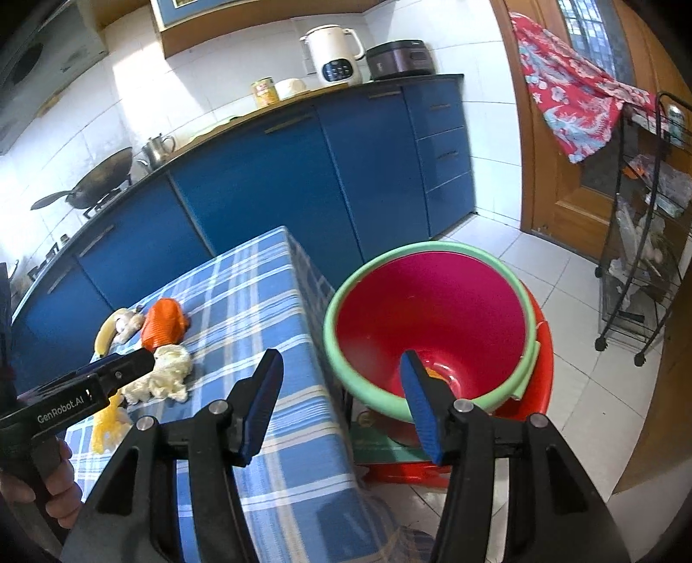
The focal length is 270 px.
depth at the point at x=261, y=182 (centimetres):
70.3
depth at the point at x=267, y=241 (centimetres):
49.7
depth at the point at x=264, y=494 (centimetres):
15.4
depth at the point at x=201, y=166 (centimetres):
59.1
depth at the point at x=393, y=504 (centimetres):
49.6
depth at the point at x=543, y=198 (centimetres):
90.8
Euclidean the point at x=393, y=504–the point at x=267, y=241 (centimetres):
69.3
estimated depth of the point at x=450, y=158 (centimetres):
105.6
